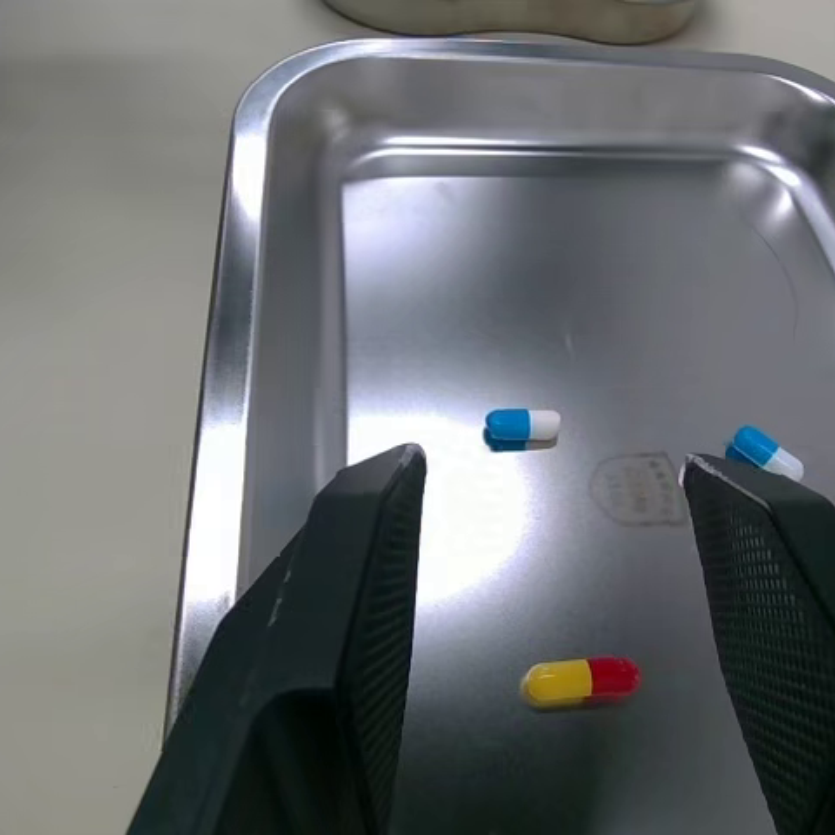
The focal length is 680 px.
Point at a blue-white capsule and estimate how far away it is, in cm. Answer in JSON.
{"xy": [752, 447], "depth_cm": 16.8}
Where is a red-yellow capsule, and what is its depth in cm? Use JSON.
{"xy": [585, 679], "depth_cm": 13.5}
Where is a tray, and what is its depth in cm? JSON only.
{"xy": [670, 251], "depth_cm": 20.9}
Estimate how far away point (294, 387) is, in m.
0.15
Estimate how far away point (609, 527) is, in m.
0.16
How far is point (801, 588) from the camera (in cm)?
6.6
